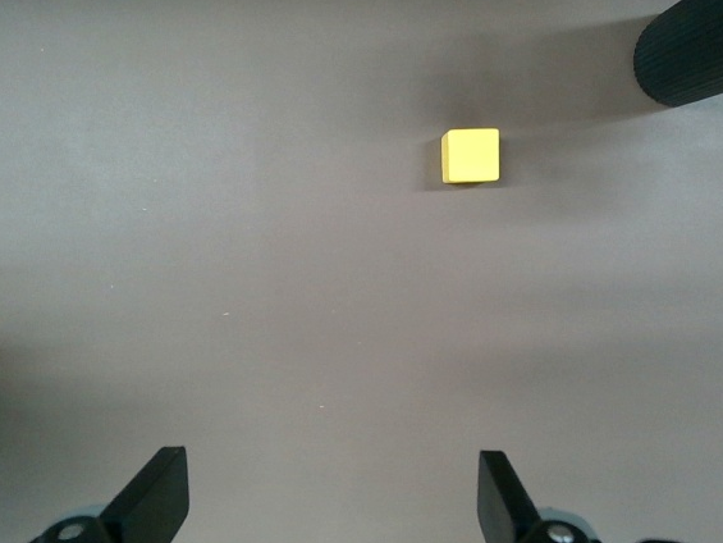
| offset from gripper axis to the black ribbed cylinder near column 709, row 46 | right 29.0 centimetres, then up 22.3 centimetres |
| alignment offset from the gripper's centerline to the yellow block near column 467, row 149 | right 10.7 centimetres, then up 15.1 centimetres |
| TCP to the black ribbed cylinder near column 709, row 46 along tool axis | 26.1 centimetres |
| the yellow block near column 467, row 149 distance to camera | 47.6 centimetres |
